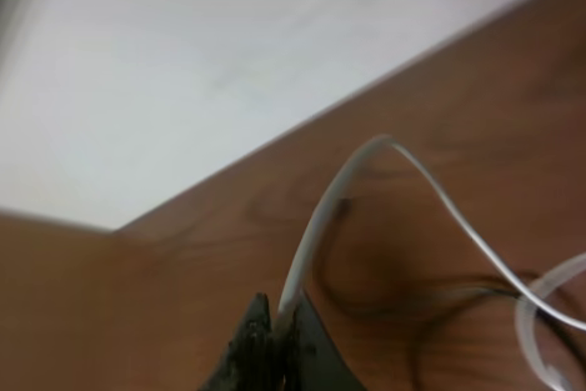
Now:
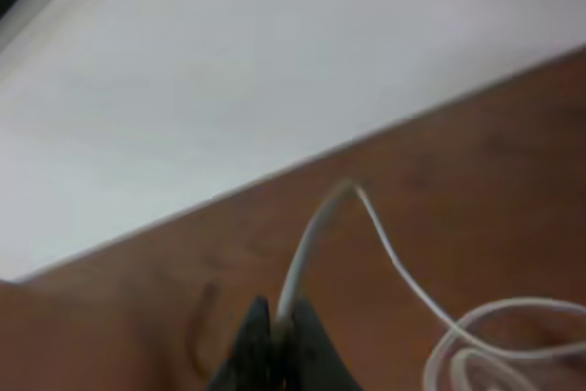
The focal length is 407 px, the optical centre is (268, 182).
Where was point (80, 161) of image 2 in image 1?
[187, 67]
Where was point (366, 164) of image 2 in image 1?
out of view
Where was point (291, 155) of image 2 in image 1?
[479, 12]
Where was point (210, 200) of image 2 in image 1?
[348, 103]
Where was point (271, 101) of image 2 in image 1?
out of view
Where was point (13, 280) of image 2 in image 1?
[117, 232]
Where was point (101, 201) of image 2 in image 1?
[211, 123]
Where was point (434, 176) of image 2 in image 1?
out of view
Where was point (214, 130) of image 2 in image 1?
out of view
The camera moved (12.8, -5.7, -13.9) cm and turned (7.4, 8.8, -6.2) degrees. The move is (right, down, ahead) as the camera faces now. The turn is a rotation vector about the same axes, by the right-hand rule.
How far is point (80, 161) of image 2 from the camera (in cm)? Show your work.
In image 1: (187, 67)
Lens distortion: small
Corrected for the turn = (187, 67) rotated by (-7.4, -8.8, 6.2) degrees = (133, 107)
Parallax in y = 107 − 161 = -54 px
Pixels from centre = 107 − 182 = -75 px
Depth = (focal length × move down − pixels from centre × move ahead) / parallax = (407 × (-5.7) − (-75) × (-13.9)) / (-54) = (-2319.9 − 1042.5) / (-54) = -3362.4 / (-54) = 62.3 cm
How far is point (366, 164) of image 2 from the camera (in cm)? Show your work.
In image 1: out of view, so can't triangulate
Depth by eye ≈ 53.3 cm
